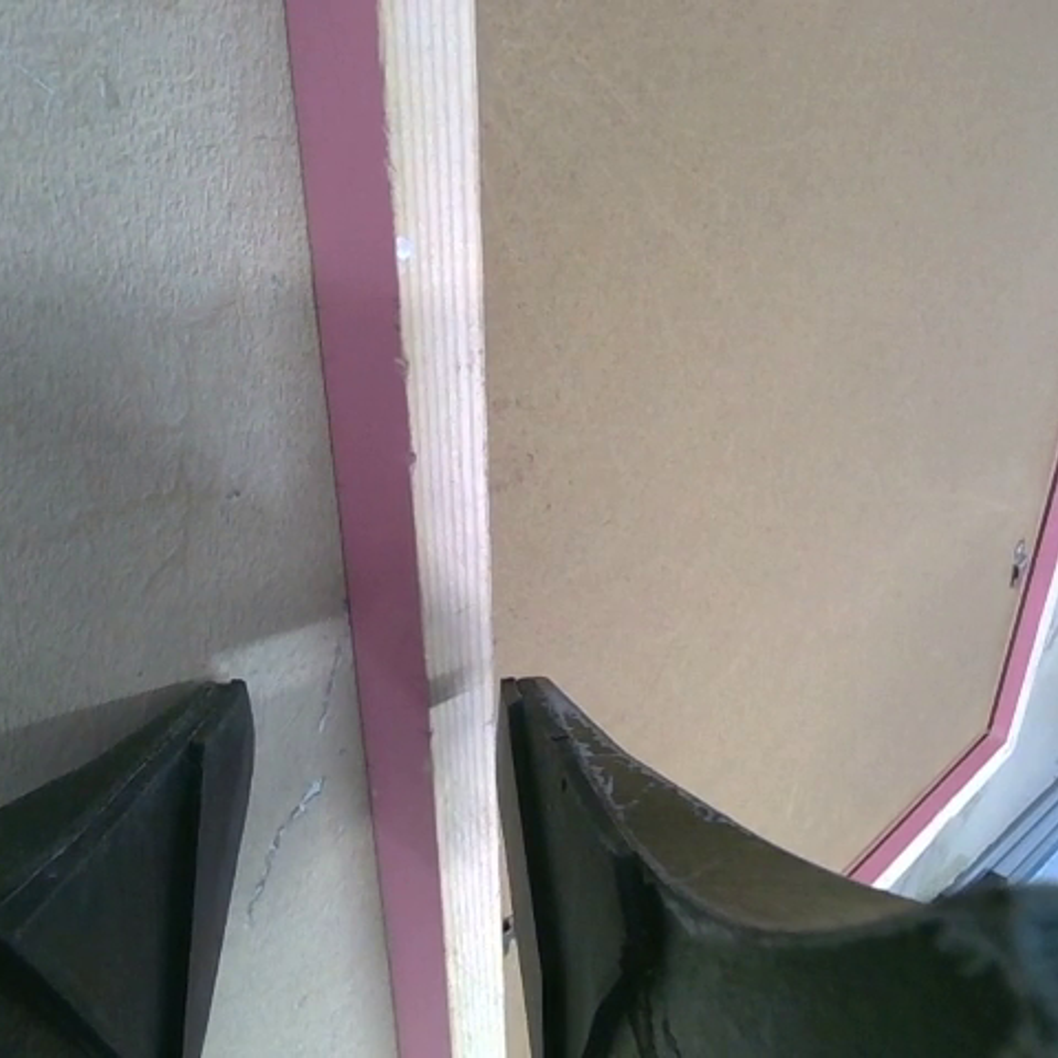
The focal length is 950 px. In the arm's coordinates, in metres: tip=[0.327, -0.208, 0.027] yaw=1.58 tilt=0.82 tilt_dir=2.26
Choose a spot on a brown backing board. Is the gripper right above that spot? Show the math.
Brown backing board: at (803, 186)
Going straight down, the gripper lands at: (313, 658)
Error right in the image ≈ 0.129 m
Error up in the image ≈ 0.077 m
Image right, in the arm's axes = (cos(yaw), sin(yaw)) = (cos(1.58), sin(1.58)) = (-0.009, 1.000)
Image up, in the arm's axes = (-sin(yaw), cos(yaw)) = (-1.000, -0.009)
Move = error right × image right + error up × image up = 0.129 × (-0.009, 1.000) + 0.077 × (-1.000, -0.009) = (-0.078, 0.128) m
Target = tip + move = (0.327, -0.208) + (-0.078, 0.128) = (0.249, -0.080) m
Distance to move = √((-0.078)² + 0.128²) = 0.150 m
Lined up (within 0.02 m)? 0.150 ≥ 0.02, so no
